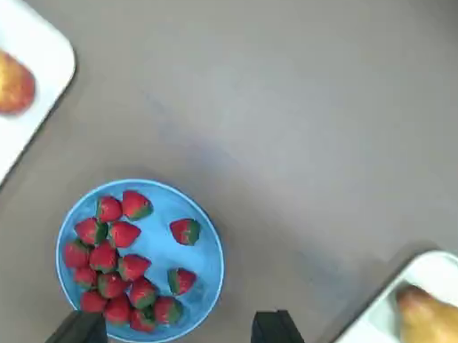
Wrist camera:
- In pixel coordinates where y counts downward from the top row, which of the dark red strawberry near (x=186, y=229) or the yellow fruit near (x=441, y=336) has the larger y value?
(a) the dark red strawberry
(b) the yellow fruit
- b
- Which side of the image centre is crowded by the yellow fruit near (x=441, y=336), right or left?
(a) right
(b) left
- a
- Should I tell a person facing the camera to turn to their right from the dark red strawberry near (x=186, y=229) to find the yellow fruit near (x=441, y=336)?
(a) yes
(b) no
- b
